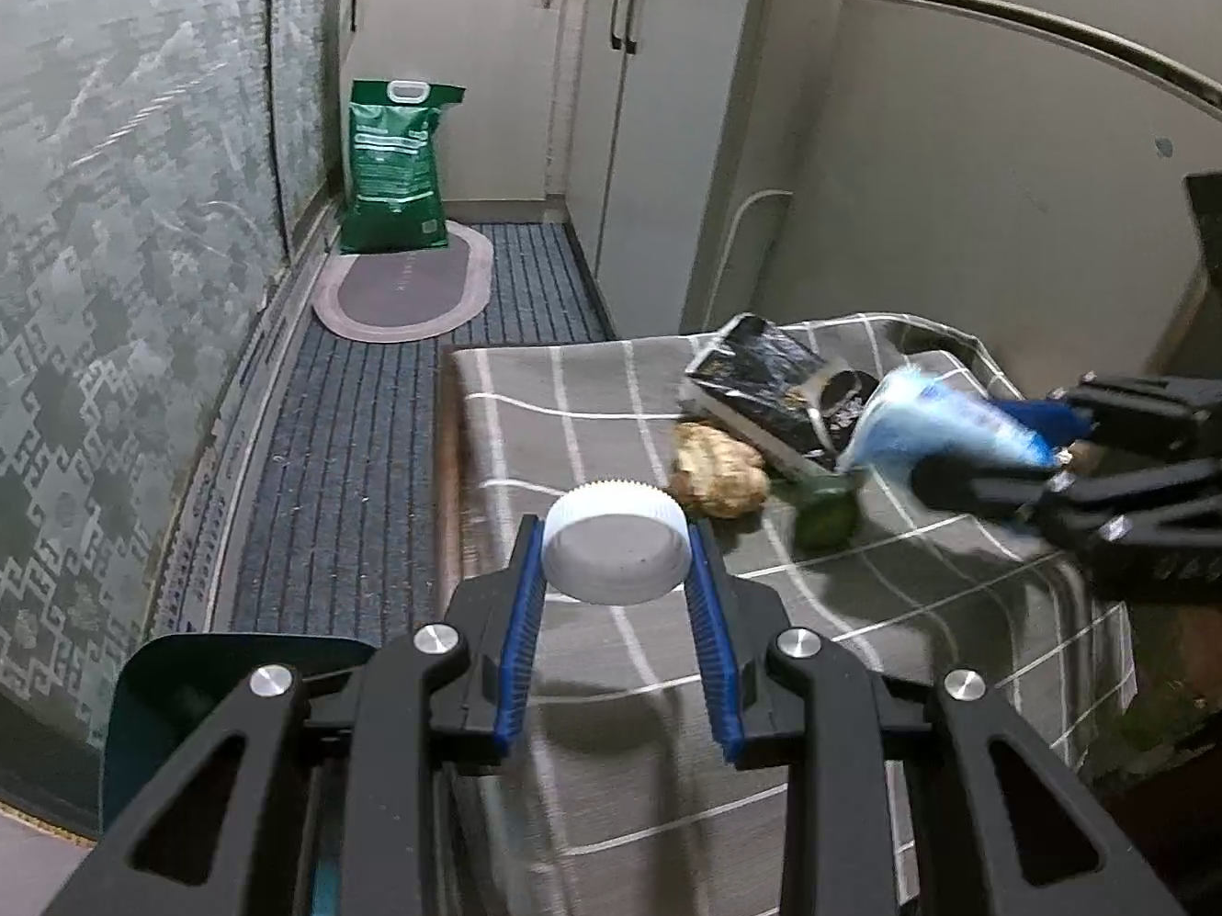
Do you think the white lid is too wide for the gripper fingers if they open to 6 cm? Yes or no?
Answer: No
Does the checked cloth at pixel <850, 609> need moving right or left to be centred horizontally in the frame?
Answer: Left
camera-relative depth of the checked cloth at pixel <850, 609> versus the white lid: closer or farther?
Answer: Farther
Against the checked cloth at pixel <850, 609>, is the white lid positioned right or left in this shot?
Answer: Left
